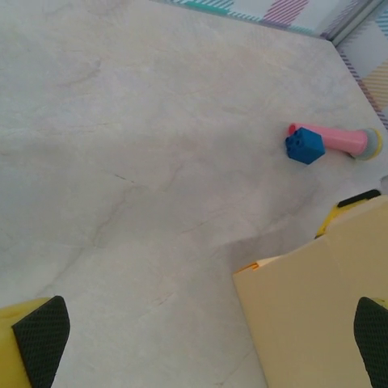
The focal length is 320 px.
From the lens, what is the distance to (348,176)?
18.96 inches

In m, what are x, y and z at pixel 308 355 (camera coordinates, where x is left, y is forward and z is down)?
(-0.082, 0.221, 0.115)

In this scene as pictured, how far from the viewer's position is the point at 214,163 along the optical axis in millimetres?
356

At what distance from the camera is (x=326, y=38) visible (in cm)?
74.0

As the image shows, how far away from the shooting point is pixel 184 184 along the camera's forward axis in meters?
0.322

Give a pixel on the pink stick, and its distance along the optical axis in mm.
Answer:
[335, 141], 463 mm

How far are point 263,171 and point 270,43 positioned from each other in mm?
292

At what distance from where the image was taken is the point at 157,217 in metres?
0.292

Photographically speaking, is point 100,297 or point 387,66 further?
point 387,66

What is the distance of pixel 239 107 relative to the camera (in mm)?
424

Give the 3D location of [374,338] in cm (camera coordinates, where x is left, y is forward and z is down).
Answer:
(-4.8, 8.1, 3.8)

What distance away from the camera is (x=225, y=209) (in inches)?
13.14

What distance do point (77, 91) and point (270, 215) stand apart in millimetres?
241

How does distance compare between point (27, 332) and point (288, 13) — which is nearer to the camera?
point (27, 332)

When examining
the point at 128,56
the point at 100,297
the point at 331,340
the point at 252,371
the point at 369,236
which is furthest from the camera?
the point at 128,56

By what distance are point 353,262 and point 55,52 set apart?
0.324 metres

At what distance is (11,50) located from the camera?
0.297 m

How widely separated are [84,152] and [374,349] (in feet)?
0.861
